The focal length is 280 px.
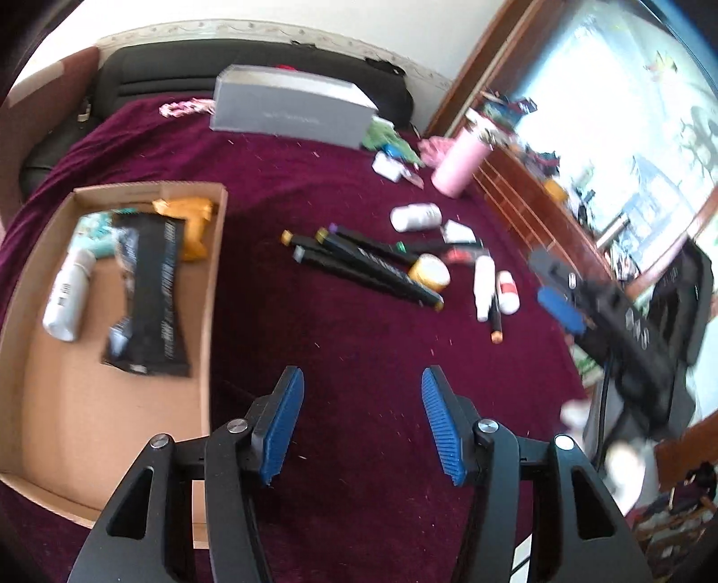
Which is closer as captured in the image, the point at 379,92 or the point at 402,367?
the point at 402,367

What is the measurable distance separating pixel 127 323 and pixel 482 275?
392mm

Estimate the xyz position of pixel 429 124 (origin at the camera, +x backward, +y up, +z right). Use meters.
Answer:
(-1.457, 1.148, 0.440)

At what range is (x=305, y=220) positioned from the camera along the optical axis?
309 mm

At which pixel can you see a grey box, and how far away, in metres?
(287, 108), 0.364 metres

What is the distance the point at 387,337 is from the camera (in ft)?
0.853

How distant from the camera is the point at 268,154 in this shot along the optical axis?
36.2 cm

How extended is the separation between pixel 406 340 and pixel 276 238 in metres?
0.170

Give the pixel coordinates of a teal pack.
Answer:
[94, 229]

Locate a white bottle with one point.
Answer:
(70, 296)

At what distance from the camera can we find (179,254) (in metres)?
0.178

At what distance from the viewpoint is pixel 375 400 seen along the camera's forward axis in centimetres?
21.9

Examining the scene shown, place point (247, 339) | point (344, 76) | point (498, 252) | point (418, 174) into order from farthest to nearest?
1. point (344, 76)
2. point (418, 174)
3. point (498, 252)
4. point (247, 339)

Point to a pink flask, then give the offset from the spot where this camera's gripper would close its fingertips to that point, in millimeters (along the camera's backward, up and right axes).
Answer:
[460, 164], offset (-326, 302, 192)

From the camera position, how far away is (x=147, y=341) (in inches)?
5.70

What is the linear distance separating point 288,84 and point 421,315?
21.59 inches

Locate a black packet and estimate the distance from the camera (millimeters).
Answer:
(153, 292), 151 millimeters

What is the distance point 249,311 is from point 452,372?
0.667 feet

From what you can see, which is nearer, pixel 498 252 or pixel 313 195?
pixel 313 195

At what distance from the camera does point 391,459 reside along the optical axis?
0.193 meters

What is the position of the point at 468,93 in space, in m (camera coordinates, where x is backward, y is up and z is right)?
(-1.207, 1.272, 0.653)

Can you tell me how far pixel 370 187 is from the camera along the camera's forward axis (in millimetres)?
408

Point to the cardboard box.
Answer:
[211, 269]
